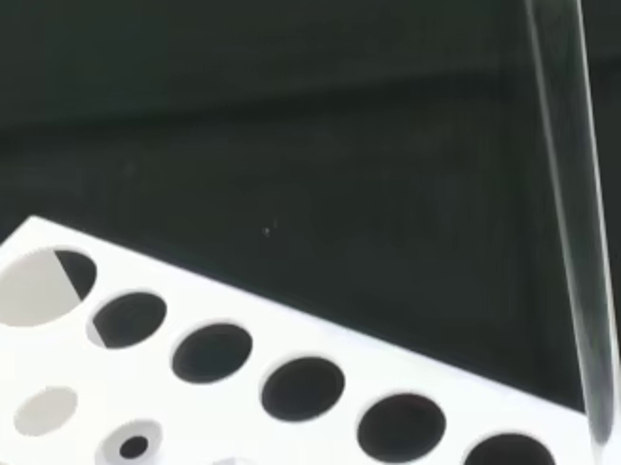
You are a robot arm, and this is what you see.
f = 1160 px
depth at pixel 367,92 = 20in
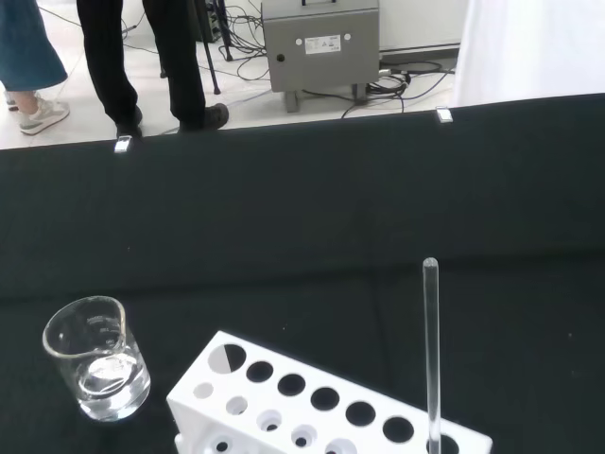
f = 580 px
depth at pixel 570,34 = 49in
